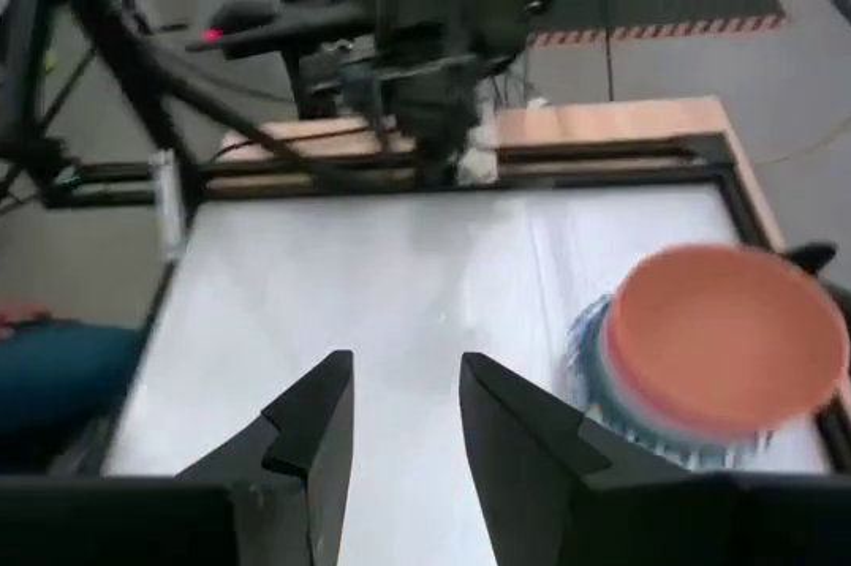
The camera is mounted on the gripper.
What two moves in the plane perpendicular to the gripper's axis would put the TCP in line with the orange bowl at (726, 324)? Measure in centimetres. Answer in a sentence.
The alignment correction needed for the orange bowl at (726, 324) in the tool frame is 30.6 cm to the right and 12.9 cm down.

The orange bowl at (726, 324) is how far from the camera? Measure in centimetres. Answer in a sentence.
The distance from the camera to the orange bowl comes out to 43.3 cm.

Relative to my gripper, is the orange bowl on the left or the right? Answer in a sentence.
Relative to the end effector, the orange bowl falls on the right.

